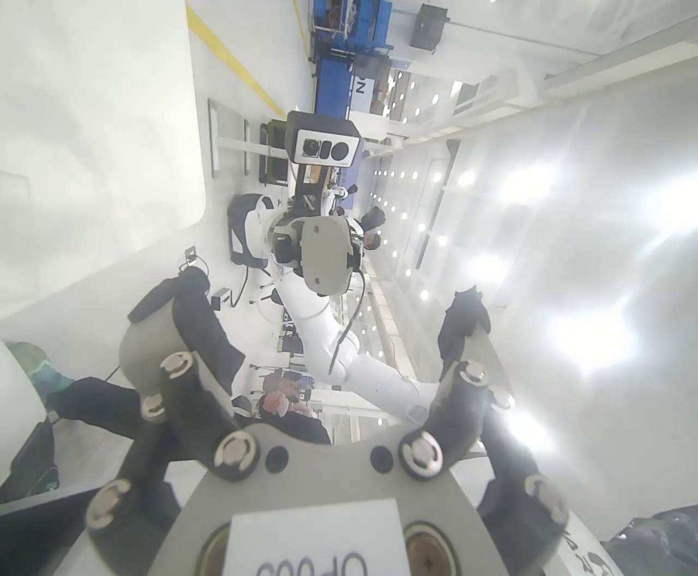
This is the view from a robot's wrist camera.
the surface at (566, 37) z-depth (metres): 3.66
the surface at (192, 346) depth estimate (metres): 0.08
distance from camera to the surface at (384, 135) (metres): 5.85
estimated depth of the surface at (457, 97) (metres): 5.28
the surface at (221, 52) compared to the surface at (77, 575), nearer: surface at (77, 575)
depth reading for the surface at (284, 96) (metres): 3.24
